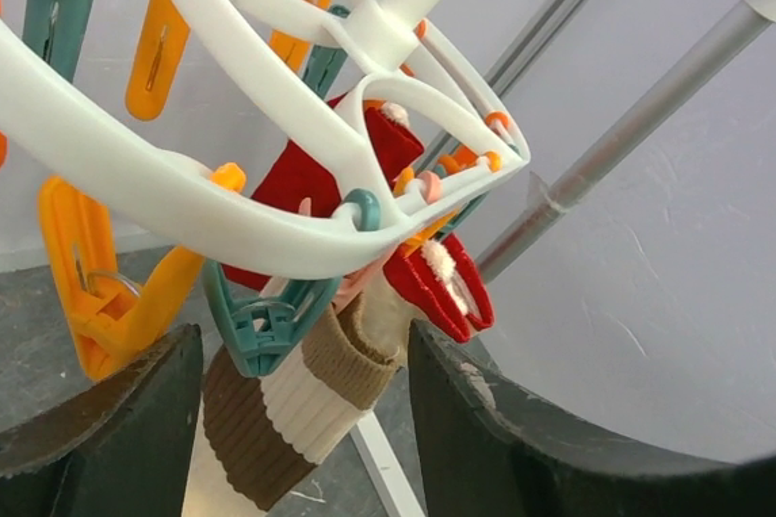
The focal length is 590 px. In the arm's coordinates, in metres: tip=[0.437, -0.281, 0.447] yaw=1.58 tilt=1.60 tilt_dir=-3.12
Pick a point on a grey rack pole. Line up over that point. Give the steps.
Grey rack pole: at (738, 29)
Where the gripper would land: (303, 334)
Offset right in the image ≈ 0.216 m
Offset up in the image ≈ 0.205 m
Image right, in the arm's axes = (cos(yaw), sin(yaw)) = (cos(1.58), sin(1.58)) = (-0.009, 1.000)
Image up, in the arm's axes = (-sin(yaw), cos(yaw)) = (-1.000, -0.009)
Move = offset right * image right + offset up * image up = 0.216 * (-0.009, 1.000) + 0.205 * (-1.000, -0.009) = (-0.207, 0.214) m
New position = tip + move = (0.437, -0.281) + (-0.207, 0.214) = (0.230, -0.067) m
Length of the move = sqrt((-0.207)^2 + 0.214^2) = 0.298 m
Already lined up (within 0.02 m)? 0.298 >= 0.02, so no
